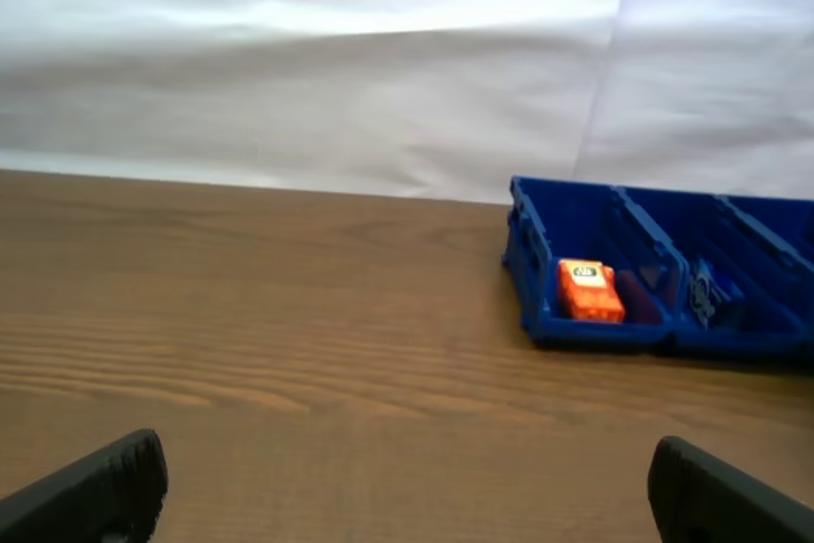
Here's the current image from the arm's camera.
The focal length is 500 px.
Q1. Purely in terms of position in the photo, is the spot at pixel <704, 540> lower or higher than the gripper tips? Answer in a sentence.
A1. The spot at pixel <704, 540> is lower in the photo.

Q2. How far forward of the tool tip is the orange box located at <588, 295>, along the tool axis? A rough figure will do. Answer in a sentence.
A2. The forward distance from the fingertips along the tool axis to the orange box located at <588, 295> is 27 centimetres.

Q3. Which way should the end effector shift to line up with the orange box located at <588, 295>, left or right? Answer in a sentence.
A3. Compared with the jaws, the orange box located at <588, 295> is off to the right.

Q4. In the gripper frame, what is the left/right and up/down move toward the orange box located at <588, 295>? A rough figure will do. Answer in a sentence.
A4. To line the gripper up with the orange box located at <588, 295> in its own frame, it should move 13 centimetres right and 10 centimetres down.

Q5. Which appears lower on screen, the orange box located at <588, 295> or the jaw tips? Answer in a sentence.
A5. The jaw tips are lower in the camera image.

